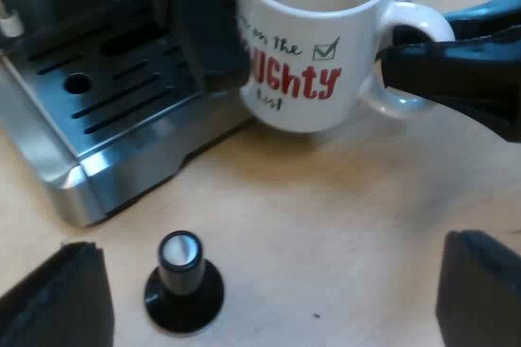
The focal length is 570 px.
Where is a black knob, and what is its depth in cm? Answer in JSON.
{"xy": [183, 279], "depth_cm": 31.3}
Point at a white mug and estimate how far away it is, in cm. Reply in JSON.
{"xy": [316, 23], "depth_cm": 27.7}
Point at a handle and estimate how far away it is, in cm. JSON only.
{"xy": [417, 23], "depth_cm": 28.7}
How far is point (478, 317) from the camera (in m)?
0.101
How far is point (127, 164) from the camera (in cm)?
36.2
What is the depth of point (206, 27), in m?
0.228
